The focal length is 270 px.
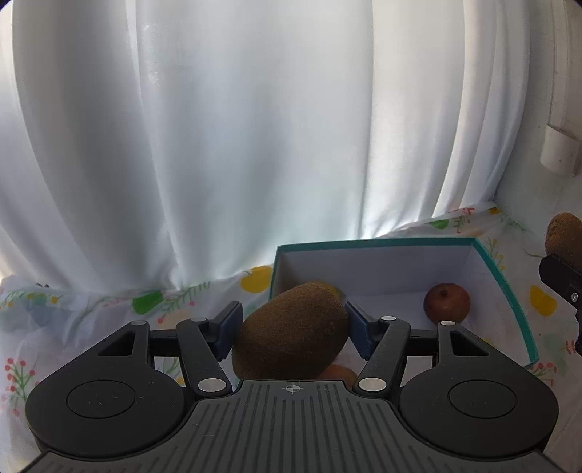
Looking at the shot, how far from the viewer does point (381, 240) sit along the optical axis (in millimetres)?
338

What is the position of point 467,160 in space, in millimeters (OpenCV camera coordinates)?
(350, -157, 437)

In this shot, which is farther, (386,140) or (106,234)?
(386,140)

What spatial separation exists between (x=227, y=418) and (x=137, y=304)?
429 millimetres

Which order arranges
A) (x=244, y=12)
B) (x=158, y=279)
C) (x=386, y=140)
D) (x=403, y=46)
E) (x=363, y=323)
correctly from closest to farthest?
(x=363, y=323)
(x=244, y=12)
(x=403, y=46)
(x=386, y=140)
(x=158, y=279)

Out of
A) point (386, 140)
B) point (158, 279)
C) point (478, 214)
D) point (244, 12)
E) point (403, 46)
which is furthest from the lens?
point (478, 214)

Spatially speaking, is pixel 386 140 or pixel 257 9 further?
pixel 386 140

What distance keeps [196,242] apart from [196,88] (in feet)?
0.713

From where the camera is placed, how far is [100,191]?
0.285 metres

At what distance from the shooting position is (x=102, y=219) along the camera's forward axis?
0.307 metres

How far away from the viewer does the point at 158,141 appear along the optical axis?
27.1 cm

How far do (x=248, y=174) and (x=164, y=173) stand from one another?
11.2 centimetres

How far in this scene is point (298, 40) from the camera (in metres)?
0.255

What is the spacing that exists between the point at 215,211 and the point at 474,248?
0.371 m

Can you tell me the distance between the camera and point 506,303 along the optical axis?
0.801ft

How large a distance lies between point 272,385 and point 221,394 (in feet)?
0.043

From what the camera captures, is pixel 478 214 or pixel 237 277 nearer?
pixel 237 277

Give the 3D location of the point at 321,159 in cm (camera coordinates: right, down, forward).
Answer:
(4.3, -11.4, 37.2)

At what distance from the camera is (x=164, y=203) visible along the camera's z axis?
0.320 m

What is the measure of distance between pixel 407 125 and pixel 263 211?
0.260 m

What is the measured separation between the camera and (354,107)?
32.9 centimetres

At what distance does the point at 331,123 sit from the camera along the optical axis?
33.8 cm

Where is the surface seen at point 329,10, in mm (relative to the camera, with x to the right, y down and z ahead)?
(46, -273, 234)
